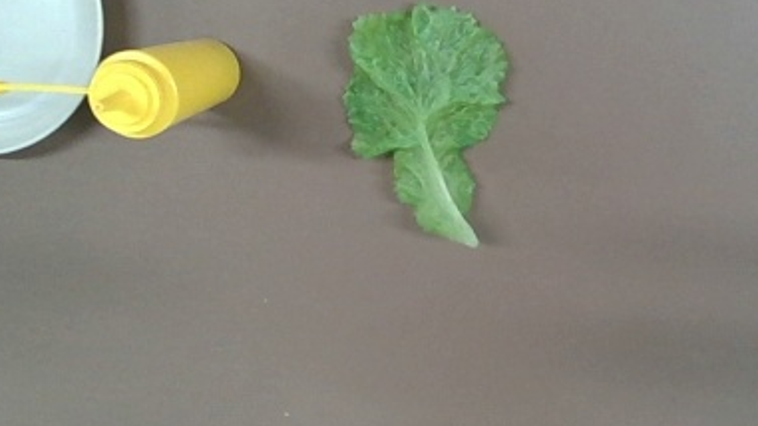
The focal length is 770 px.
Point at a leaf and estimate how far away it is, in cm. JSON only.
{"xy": [424, 98], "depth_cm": 53.6}
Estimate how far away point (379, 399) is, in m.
0.610
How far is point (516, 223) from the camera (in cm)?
57.7
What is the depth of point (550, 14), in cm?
54.3
